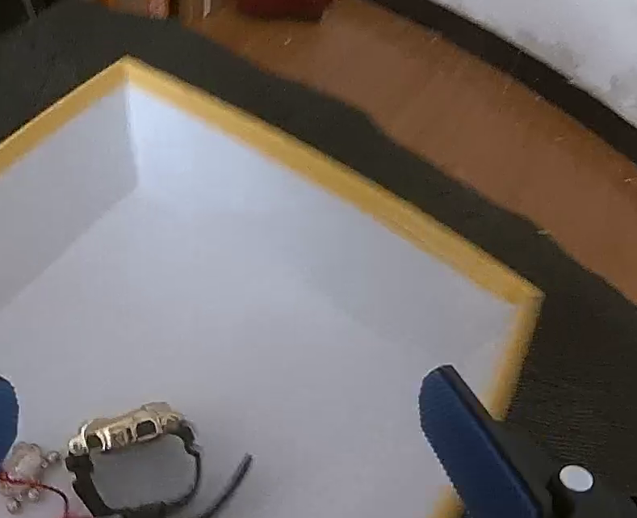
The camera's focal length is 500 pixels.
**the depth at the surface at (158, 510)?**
about 21.2 centimetres

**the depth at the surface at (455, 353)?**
about 26.5 centimetres

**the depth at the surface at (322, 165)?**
about 22.6 centimetres

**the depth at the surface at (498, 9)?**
about 124.8 centimetres

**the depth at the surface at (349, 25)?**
about 132.3 centimetres

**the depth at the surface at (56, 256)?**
about 27.6 centimetres

